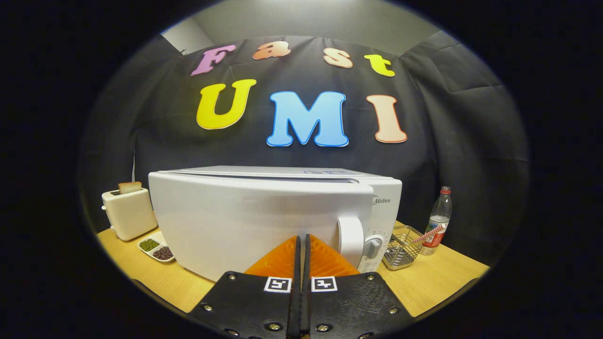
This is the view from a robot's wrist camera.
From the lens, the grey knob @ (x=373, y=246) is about seven inches away.
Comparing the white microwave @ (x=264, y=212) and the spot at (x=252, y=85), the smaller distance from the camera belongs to the white microwave @ (x=264, y=212).
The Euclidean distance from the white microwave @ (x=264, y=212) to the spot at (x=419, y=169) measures twenty-seven inches.
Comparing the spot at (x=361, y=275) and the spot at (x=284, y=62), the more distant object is the spot at (x=284, y=62).
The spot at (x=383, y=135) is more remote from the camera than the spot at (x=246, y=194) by eighteen inches.
